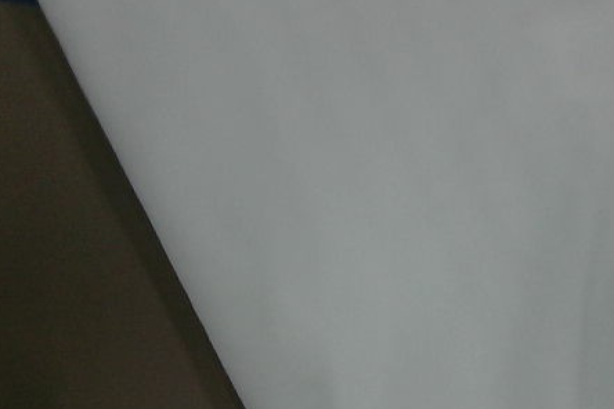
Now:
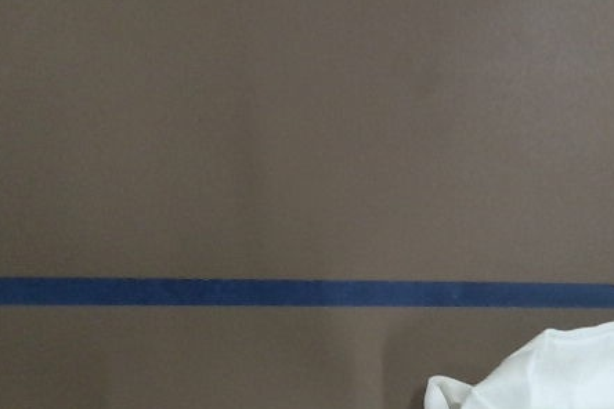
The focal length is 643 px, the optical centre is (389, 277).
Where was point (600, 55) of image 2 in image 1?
out of view
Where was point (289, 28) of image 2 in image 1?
out of view
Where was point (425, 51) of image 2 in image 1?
out of view
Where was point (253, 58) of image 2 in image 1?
out of view
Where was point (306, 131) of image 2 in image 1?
out of view
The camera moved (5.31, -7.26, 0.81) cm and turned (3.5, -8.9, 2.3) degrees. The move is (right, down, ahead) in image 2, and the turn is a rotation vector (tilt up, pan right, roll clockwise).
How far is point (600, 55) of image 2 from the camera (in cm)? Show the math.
Match in image 1: out of view, so can't triangulate
Estimated depth ~ 26.9 cm
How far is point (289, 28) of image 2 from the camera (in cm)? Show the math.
Match in image 1: out of view, so can't triangulate
Estimated depth ~ 24.7 cm
